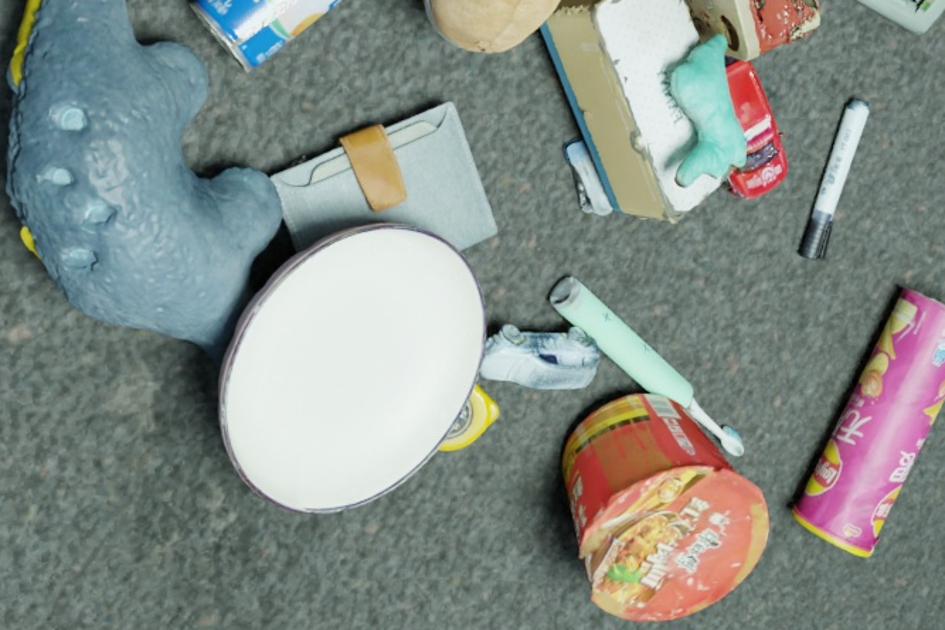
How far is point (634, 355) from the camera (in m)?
0.96
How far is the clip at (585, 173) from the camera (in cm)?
91.5
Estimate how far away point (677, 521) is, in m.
0.88
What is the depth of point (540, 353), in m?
0.90
